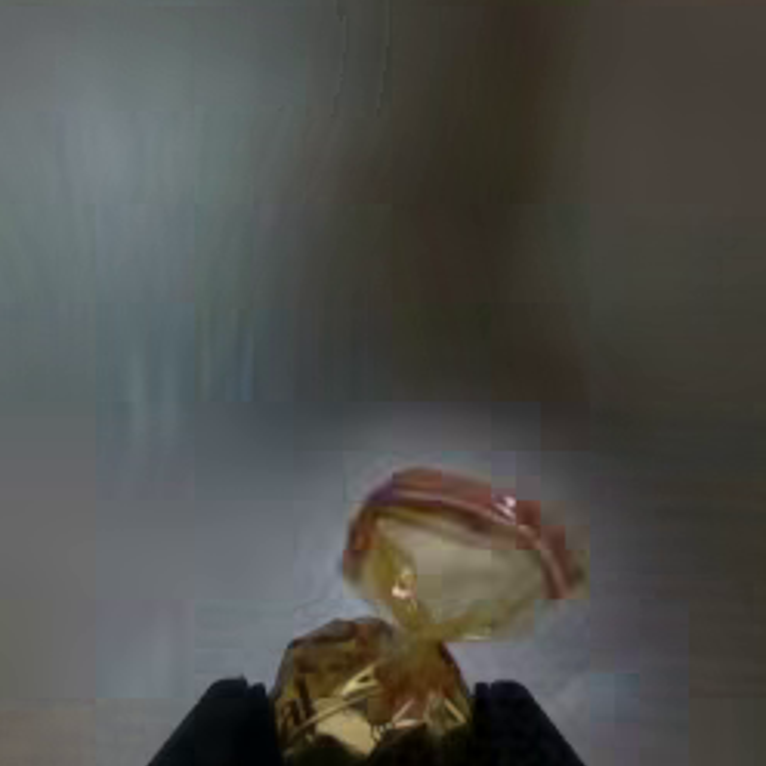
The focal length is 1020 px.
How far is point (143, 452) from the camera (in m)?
0.163
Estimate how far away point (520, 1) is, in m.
0.146
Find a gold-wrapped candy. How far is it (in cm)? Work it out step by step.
Pixel: (458, 560)
Edge pixels: (285, 661), (467, 739)
Apparent span = √((467 − 285)² + (739 − 661)²) = 198 px
Actual span ≈ 1.6 cm
Depth = focal length × actual span / apparent span = 1020 × 1.6 / 198 = 8.2 cm
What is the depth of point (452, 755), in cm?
8.1
